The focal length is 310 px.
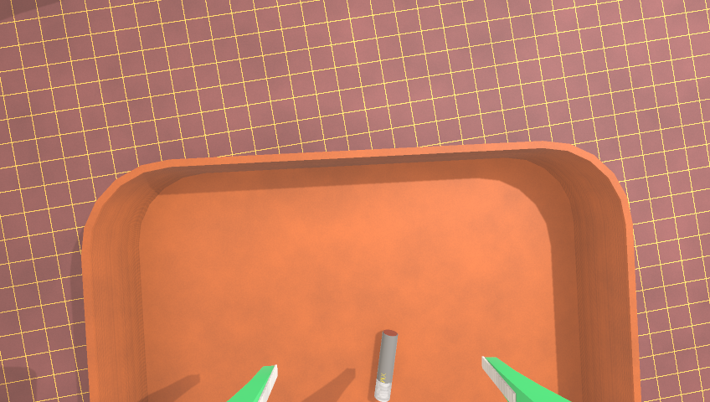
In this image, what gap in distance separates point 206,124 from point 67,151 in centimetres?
9.5

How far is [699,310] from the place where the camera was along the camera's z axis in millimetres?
224

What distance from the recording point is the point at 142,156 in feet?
0.692

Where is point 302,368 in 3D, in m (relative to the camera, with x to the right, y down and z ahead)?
(-0.036, 0.114, 0.212)

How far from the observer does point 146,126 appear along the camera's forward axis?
0.692 ft

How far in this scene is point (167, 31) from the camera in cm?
21.1

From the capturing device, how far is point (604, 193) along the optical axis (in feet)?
0.606

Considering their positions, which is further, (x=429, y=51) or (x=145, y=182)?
(x=429, y=51)

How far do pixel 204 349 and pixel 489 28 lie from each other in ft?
0.973

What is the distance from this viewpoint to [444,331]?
215 mm

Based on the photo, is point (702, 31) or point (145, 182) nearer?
point (145, 182)

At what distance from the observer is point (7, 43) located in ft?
0.682

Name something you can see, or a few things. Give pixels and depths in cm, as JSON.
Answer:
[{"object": "battery", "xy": [386, 365], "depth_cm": 20.3}, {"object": "tray", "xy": [360, 270], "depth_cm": 21.3}]

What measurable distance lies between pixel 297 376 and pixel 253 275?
2.99 inches

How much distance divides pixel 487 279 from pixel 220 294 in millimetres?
184

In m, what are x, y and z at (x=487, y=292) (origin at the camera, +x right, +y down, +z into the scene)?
(0.093, 0.064, 0.216)

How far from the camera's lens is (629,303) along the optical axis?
17.7 centimetres
